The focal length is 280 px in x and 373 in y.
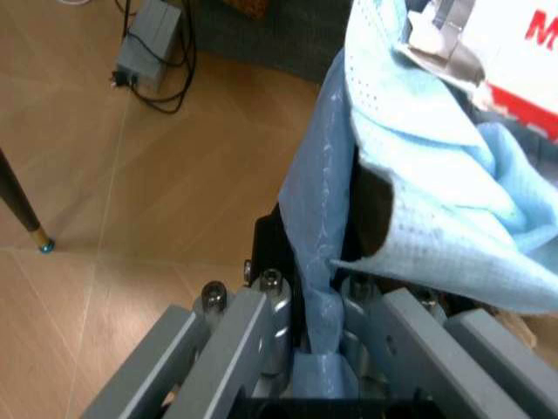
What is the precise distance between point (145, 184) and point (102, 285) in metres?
0.243

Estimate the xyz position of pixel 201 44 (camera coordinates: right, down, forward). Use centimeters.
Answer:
(-27.5, -45.5, 103.1)

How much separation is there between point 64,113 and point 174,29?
406 millimetres

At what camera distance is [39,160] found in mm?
806

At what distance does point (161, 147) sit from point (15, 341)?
0.520m

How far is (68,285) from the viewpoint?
2.429 feet

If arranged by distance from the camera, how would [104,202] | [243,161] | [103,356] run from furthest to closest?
[243,161], [104,202], [103,356]

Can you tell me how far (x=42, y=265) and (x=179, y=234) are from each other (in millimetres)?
346

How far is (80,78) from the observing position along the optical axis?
0.902 metres

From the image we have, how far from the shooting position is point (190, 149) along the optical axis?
0.929m

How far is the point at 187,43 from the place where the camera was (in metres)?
1.036

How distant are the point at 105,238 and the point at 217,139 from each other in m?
0.407

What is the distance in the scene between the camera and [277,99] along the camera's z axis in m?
1.072

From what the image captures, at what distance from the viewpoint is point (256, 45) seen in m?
1.040

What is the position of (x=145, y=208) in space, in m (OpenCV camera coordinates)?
(-0.393, -0.005, 0.843)

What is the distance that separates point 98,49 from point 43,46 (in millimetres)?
155

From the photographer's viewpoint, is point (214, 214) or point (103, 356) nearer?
point (103, 356)

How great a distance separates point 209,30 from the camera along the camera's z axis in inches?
39.69

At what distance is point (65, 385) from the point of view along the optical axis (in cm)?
68.2

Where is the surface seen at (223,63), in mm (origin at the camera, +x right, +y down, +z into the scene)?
(-199, -411, 1056)

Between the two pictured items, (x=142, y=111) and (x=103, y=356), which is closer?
(x=103, y=356)

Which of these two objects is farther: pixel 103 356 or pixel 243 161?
pixel 243 161

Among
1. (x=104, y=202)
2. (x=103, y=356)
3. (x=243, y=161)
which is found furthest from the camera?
(x=243, y=161)
